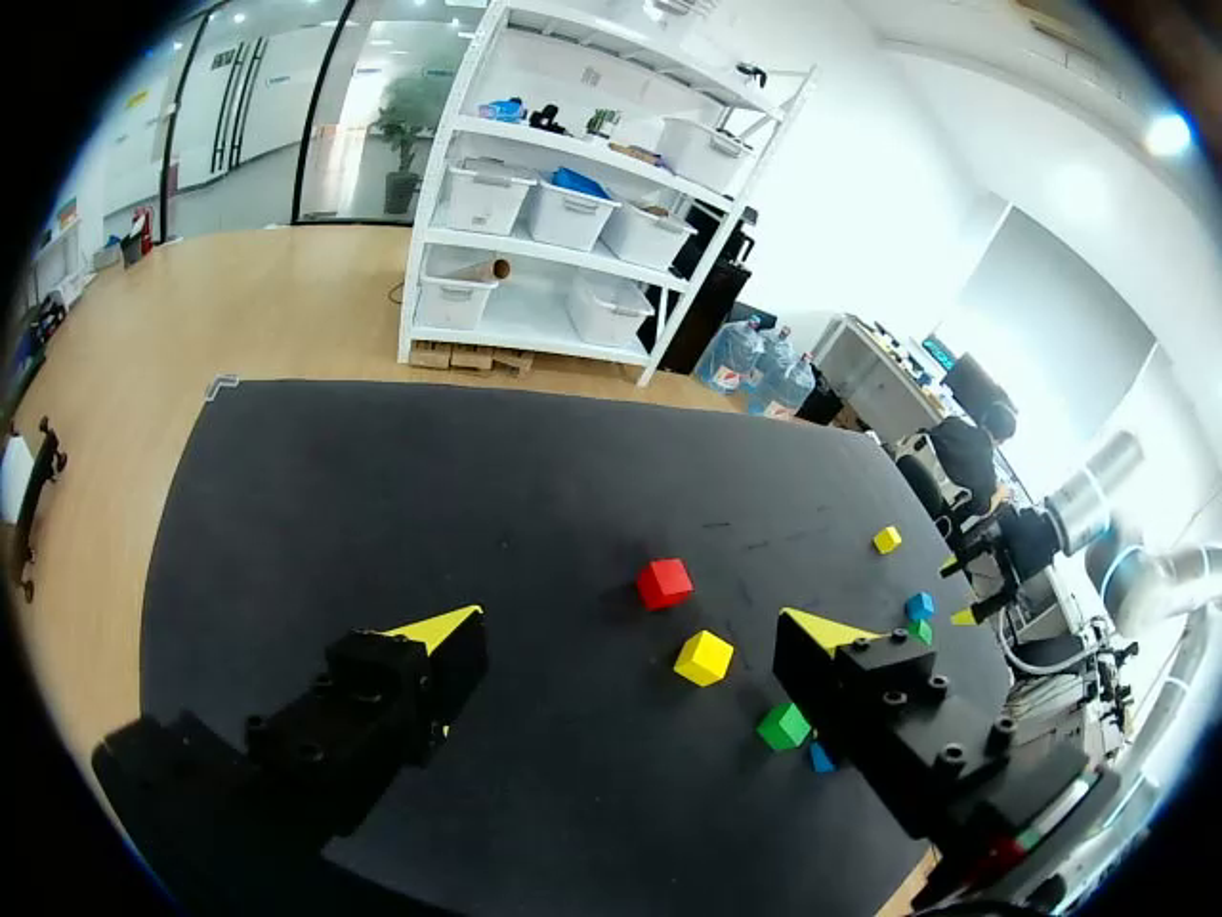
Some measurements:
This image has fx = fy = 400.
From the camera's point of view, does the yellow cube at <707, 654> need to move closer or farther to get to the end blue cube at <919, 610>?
farther
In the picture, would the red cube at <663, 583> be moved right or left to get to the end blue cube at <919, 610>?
right
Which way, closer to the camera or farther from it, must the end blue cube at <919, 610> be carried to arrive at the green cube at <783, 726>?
closer
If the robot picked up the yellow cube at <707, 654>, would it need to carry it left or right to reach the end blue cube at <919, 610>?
right
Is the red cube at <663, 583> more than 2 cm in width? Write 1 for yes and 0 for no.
1
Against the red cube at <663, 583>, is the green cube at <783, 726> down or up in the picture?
down
